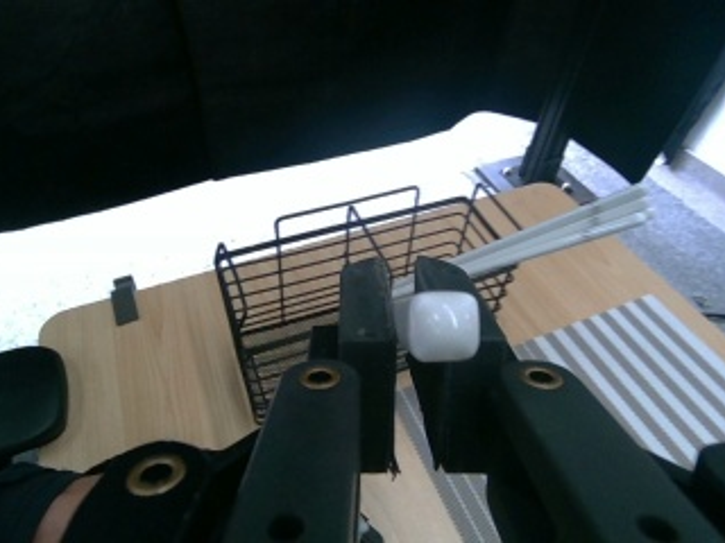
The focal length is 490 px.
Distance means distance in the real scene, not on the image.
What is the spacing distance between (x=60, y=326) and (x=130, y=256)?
97.8 cm

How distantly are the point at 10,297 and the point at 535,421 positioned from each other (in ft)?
4.945

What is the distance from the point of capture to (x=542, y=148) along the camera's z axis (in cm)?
148.9

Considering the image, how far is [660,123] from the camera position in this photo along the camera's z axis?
1.175m

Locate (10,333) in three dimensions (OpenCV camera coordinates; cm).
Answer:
(-85.6, 15.2, 117.5)

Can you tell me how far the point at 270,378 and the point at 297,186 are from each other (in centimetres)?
120.5

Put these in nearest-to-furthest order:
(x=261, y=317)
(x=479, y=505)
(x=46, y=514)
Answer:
(x=46, y=514)
(x=479, y=505)
(x=261, y=317)

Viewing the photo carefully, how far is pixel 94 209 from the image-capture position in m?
1.165

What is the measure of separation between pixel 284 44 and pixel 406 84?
0.376m

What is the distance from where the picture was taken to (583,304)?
1.620ft

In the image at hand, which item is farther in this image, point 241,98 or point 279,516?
point 241,98

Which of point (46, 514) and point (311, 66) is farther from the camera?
point (311, 66)

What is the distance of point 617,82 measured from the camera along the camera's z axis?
4.036ft

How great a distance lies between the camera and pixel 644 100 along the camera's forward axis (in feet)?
3.894

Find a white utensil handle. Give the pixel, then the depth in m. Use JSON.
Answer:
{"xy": [442, 326], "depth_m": 0.075}

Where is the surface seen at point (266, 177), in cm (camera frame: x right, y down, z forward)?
(-31.0, -30.3, 158.3)

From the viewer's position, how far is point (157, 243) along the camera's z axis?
4.536 ft

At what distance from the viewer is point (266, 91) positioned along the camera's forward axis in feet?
3.787
